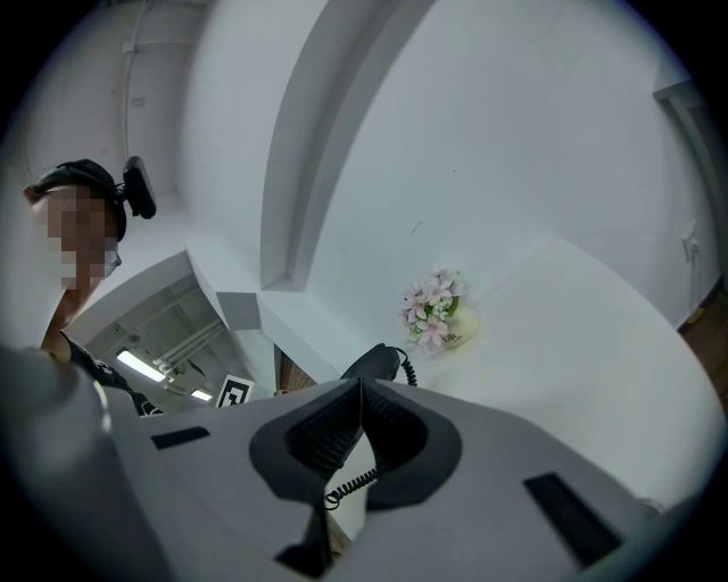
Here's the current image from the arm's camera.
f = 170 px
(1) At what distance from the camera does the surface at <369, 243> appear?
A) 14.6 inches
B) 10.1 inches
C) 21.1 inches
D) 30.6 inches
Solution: C
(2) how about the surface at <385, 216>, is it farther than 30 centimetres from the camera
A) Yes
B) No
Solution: A
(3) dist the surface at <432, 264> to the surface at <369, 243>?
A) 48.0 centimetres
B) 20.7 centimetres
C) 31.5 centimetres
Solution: B
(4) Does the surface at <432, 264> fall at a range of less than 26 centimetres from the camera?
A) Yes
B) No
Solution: B
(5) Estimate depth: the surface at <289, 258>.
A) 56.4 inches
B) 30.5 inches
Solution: B
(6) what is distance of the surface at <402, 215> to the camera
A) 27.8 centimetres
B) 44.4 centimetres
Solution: B
